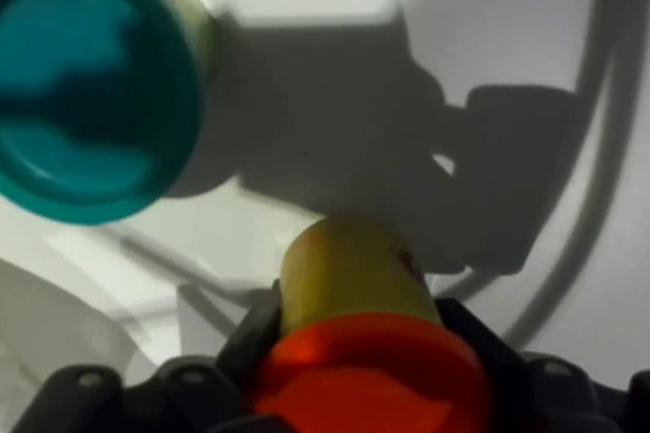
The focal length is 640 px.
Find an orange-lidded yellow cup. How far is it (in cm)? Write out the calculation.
Position in the image: (372, 403)
Opposite edges: (282, 331), (484, 376)
Size in pixels = sqrt((484 - 282)^2 + (376 - 331)^2) = 207 px
True size: about 4.2 cm
Distance = focal length * true size / size in pixels = 640 * 4.2 / 207 = 13.0 cm
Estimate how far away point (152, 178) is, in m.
0.129
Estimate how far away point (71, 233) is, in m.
0.197
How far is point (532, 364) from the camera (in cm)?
13.1
